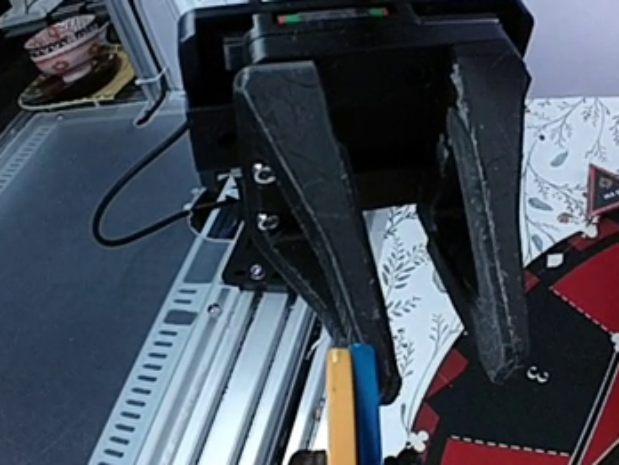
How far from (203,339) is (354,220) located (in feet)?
1.193

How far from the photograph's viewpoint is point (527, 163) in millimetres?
515

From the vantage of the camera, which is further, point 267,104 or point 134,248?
point 134,248

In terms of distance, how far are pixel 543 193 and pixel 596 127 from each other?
10.6 cm

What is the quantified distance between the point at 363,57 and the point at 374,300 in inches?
2.41

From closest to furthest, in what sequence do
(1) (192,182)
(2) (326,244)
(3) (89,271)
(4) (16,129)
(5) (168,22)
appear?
(2) (326,244) → (3) (89,271) → (1) (192,182) → (5) (168,22) → (4) (16,129)

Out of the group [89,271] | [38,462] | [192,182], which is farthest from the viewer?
[192,182]

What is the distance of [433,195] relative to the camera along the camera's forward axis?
17.6 cm

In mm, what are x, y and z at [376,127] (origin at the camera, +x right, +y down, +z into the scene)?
(19, -30, 173)

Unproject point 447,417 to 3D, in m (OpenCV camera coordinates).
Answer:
(0.086, 0.120, 0.371)

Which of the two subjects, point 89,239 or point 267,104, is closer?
point 267,104

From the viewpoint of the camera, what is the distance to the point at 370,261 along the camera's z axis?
13.2 centimetres

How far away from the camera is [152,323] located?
0.496 m

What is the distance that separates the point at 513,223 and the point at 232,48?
0.276 ft

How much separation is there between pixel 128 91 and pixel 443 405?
2.081 ft

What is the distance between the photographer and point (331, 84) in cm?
15.2

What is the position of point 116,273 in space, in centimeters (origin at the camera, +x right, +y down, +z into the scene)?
(-18.2, 4.1, 55.3)

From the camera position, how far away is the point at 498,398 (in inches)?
14.54

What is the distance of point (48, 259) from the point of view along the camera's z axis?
0.594m

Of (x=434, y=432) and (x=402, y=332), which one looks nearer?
(x=434, y=432)

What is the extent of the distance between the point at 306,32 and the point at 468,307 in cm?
8.1

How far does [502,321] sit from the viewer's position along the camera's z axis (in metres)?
0.129

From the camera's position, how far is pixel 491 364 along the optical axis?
138mm
